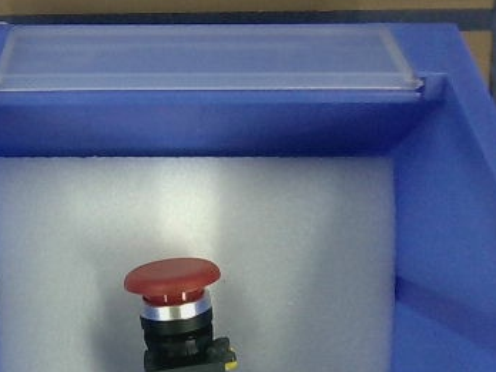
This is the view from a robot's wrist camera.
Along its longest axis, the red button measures 1.4 in.
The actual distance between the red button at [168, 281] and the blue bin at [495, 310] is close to 4.4 in.
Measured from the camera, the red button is 10.0 in away.
